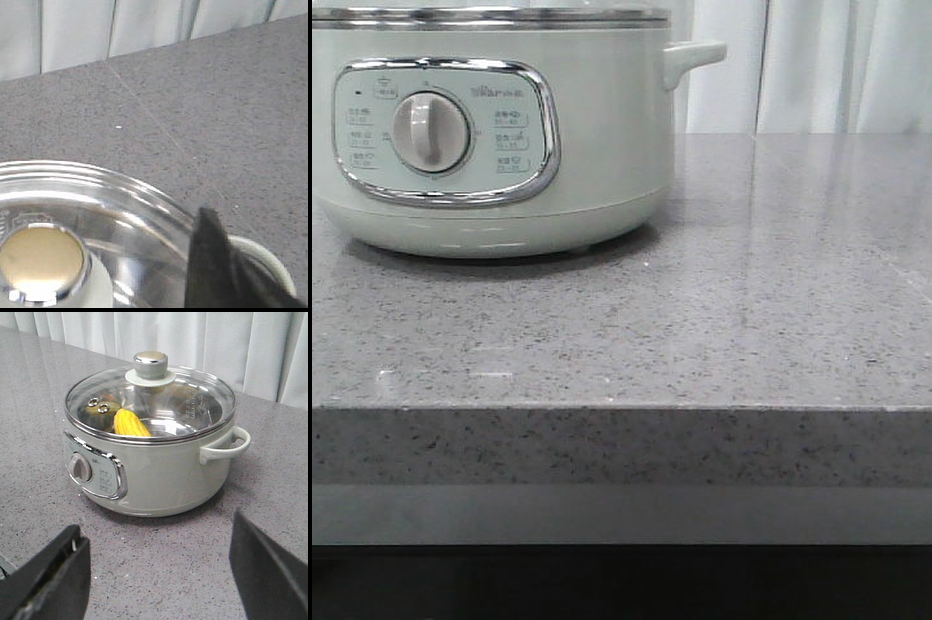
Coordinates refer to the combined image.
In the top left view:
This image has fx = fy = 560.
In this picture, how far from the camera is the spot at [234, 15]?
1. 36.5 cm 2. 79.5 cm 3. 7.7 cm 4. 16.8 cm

2

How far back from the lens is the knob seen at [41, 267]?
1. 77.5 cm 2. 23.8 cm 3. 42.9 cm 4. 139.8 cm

2

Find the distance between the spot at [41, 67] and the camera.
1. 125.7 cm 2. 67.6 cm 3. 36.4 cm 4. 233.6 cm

2

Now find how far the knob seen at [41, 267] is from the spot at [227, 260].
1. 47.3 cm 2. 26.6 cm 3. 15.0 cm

3

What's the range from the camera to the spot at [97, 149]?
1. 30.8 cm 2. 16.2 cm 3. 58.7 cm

3

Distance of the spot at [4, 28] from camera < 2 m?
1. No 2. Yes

2

